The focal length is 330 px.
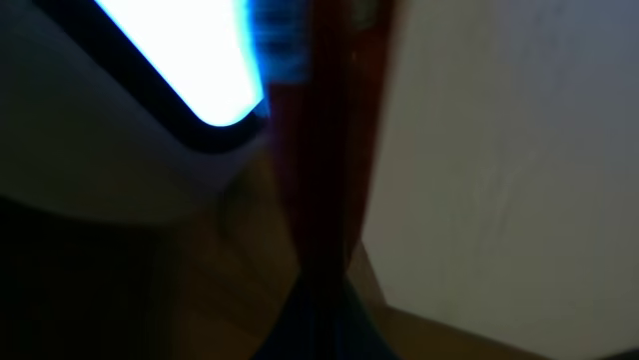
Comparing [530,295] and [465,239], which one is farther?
[530,295]

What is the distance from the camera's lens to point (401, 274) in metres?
0.486

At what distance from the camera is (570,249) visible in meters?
0.283

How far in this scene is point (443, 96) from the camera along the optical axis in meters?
0.193

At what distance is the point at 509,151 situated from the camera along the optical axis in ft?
0.693

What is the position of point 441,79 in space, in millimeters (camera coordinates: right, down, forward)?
(71, -56, 184)

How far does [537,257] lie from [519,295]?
12.0cm

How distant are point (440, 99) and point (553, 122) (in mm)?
63

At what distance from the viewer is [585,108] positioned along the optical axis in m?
0.167

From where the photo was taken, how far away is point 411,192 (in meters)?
0.294

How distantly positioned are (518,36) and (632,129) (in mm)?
84

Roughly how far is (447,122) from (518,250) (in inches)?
7.39

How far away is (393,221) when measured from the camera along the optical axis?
35.6 cm

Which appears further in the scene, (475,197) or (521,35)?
(475,197)

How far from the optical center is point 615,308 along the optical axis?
35.4 centimetres

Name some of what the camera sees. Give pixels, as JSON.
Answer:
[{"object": "lit scanner window", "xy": [170, 60]}]

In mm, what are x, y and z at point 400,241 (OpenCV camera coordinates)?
(103, 77, 395)

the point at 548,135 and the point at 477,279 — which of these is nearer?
the point at 548,135
